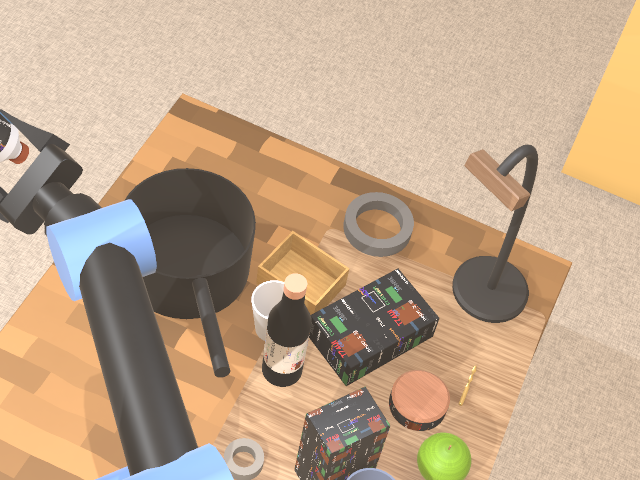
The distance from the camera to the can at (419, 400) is 1.66 metres.
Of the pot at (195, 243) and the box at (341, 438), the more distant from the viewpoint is the pot.
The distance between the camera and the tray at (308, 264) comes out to 1.82 metres.
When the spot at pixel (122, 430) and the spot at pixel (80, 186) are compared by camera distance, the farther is the spot at pixel (80, 186).
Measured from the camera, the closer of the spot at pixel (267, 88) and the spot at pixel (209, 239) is the spot at pixel (209, 239).
